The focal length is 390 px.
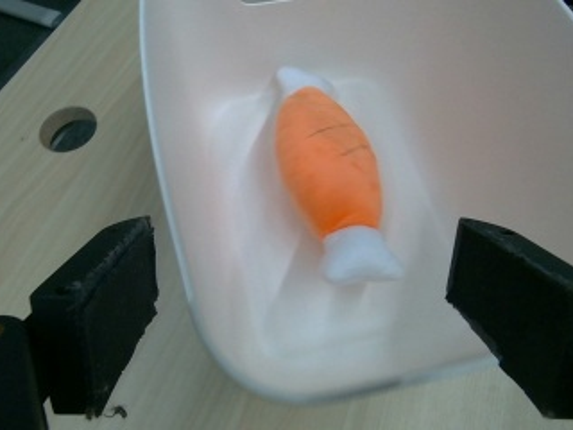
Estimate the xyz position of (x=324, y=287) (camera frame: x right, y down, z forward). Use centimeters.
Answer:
(2.6, 5.0, 27.1)

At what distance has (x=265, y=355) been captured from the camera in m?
0.25

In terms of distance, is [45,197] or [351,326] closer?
[351,326]

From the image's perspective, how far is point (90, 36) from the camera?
36.7 cm

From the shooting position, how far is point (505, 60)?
239mm

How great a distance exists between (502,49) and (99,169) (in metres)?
0.30

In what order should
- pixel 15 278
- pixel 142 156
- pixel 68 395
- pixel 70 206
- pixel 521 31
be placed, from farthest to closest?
pixel 142 156, pixel 70 206, pixel 15 278, pixel 521 31, pixel 68 395

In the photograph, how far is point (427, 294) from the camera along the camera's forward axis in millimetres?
270

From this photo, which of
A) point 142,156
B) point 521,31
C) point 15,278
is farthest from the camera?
point 142,156

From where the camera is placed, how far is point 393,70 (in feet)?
1.05

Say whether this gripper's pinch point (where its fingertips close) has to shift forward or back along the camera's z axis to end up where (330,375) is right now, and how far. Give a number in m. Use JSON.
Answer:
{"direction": "forward", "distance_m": 0.121}

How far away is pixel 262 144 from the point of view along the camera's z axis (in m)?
0.31

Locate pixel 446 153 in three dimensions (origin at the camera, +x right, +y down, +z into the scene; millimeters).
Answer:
(117, -45, 291)

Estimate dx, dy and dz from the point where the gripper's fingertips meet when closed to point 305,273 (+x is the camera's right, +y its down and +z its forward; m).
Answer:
(0.009, 0.033, 0.161)

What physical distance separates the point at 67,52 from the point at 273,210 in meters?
0.26

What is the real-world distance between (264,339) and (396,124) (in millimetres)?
197

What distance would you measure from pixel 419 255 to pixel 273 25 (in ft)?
0.68

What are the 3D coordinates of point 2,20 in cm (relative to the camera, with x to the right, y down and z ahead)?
(-97.3, -66.6, 127.7)

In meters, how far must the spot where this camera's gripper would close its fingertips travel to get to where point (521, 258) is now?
0.06

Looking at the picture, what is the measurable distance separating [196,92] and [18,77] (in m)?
0.18

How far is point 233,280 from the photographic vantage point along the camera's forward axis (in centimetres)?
26.8

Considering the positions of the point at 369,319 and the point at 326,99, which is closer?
the point at 369,319

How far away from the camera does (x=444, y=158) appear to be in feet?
0.96

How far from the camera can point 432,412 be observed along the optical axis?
0.795 ft

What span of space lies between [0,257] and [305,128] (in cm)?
24.1

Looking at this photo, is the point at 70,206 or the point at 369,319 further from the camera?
the point at 70,206

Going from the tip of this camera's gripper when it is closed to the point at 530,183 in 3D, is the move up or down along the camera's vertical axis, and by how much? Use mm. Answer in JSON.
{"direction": "up", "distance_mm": 26}
